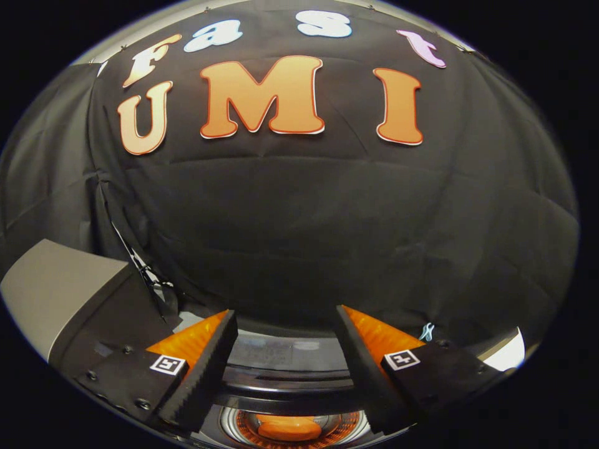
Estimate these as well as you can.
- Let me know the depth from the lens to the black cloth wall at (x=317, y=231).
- Around 63.3 centimetres
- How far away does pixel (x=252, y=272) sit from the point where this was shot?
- Around 71.8 centimetres
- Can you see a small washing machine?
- No
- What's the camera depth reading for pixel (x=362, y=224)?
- Around 61.8 centimetres
